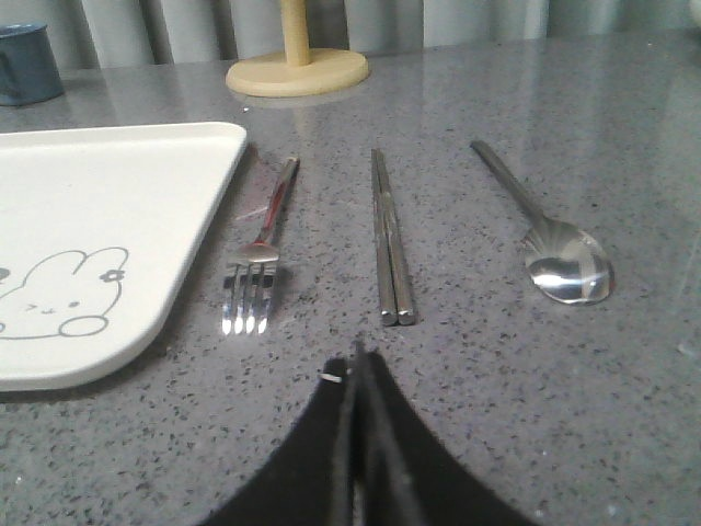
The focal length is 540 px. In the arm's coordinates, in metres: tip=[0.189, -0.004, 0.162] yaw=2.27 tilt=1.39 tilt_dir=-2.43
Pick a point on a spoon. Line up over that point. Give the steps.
Spoon: at (547, 237)
Spot straight below the gripper: below the picture
Offset right in the picture: about 0.089 m
Offset up in the picture: about 0.148 m
Picture right, in the arm's axes = (cos(yaw), sin(yaw)) = (cos(2.27), sin(2.27)) = (-0.644, 0.765)
Picture up, in the arm's axes = (-sin(yaw), cos(yaw)) = (-0.765, -0.644)
Move = offset right * picture right + offset up * picture up = 0.089 * (-0.644, 0.765) + 0.148 * (-0.765, -0.644) = (-0.171, -0.027) m
Target = tip + move = (0.189, -0.004) + (-0.171, -0.027) = (0.018, -0.031) m
Length of the move = sqrt((-0.171)^2 + (-0.027)^2) = 0.173 m
Lined up to begin with (within 0.02 m)? 0.173 >= 0.02, so no
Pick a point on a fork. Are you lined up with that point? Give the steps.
Fork: at (261, 246)
Spot straight below the gripper: below the picture
Offset right in the picture: about -0.048 m
Offset up in the picture: about 0.133 m
Picture right, in the arm's axes = (cos(yaw), sin(yaw)) = (cos(2.27), sin(2.27)) = (-0.644, 0.765)
Picture up, in the arm's axes = (-sin(yaw), cos(yaw)) = (-0.765, -0.644)
Move = offset right * picture right + offset up * picture up = -0.048 * (-0.644, 0.765) + 0.133 * (-0.765, -0.644) = (-0.071, -0.122) m
Target = tip + move = (0.189, -0.004) + (-0.071, -0.122) = (0.118, -0.126) m
Length of the move = sqrt((-0.071)^2 + (-0.122)^2) = 0.141 m
Lined up (within 0.02 m)? 0.141 >= 0.02, so no
